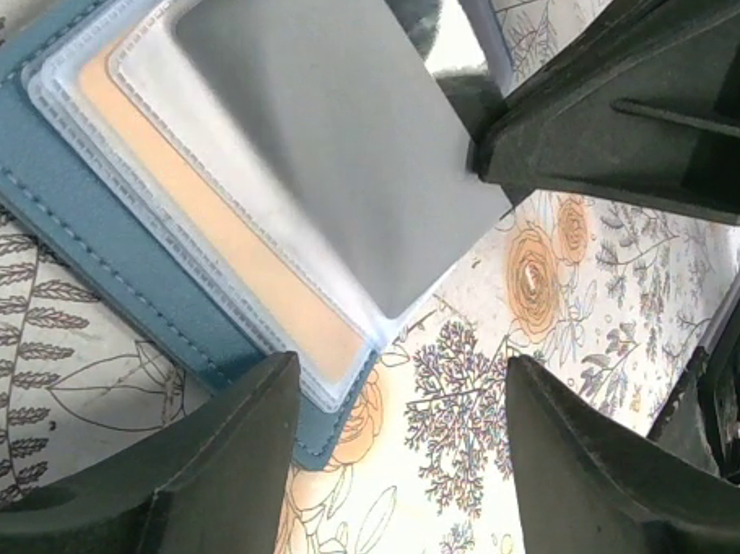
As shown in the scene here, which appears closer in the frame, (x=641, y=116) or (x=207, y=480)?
(x=207, y=480)

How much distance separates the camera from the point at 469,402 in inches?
8.43

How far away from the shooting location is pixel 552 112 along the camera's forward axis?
0.163 m

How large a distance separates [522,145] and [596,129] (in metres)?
0.021

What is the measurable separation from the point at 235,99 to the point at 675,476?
99 mm

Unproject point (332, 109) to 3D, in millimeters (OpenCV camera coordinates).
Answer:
(-7, -35, 146)

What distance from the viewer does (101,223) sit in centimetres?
12.0

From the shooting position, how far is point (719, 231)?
45.9 centimetres

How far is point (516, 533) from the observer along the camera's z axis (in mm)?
230

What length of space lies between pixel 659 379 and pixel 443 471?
0.625ft

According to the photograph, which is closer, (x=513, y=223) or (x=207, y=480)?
(x=207, y=480)

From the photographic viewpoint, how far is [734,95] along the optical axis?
177mm

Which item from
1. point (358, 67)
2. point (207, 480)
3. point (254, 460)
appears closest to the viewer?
point (207, 480)

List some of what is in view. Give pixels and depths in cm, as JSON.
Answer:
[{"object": "raised grey leaf", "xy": [321, 125], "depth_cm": 14.5}, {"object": "orange-yellow card", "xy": [207, 238], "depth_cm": 13.3}]

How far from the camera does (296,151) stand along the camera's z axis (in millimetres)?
144

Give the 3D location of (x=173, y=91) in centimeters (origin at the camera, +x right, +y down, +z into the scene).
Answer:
(-3.5, -3.3, 12.6)

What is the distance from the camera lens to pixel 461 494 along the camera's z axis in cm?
20.8

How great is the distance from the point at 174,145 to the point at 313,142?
0.096 ft
